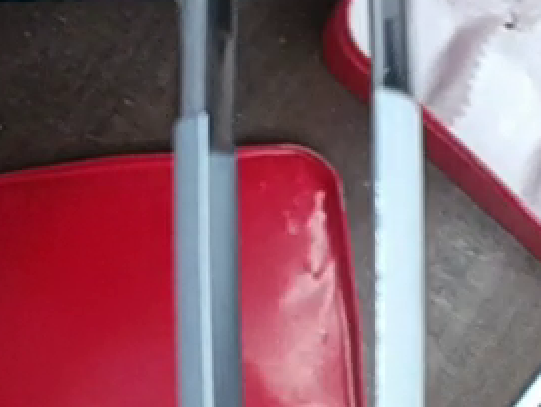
### How much distance separates the camera from the spot at column 447, row 229?
(A) 138 cm
(B) 14 cm
(C) 64 cm
(D) 30 cm
(D) 30 cm

### Taking the spot at column 189, row 151 as the closer one, how much farther is the spot at column 121, row 41?
(A) 22 cm
(B) 10 cm
(A) 22 cm

### what depth is the spot at column 251, row 393 at
(A) 30 cm
(B) 141 cm
(C) 65 cm
(D) 14 cm
(A) 30 cm

### Depth to the spot at column 109, row 311, please.
(A) 13 cm
(B) 6 cm
(C) 64 cm
(D) 29 cm
(D) 29 cm

### How far are the spot at column 121, row 41 and the spot at column 189, row 151 from each other?
(A) 24 cm
(B) 12 cm
(A) 24 cm

### what is distance of the spot at column 77, row 169 to the camera
(A) 19 cm
(B) 42 cm
(C) 13 cm
(D) 28 cm
(D) 28 cm

### What depth would a depth sensor at the camera report for the spot at column 141, row 371?
(A) 17 cm
(B) 9 cm
(C) 5 cm
(D) 30 cm
(D) 30 cm

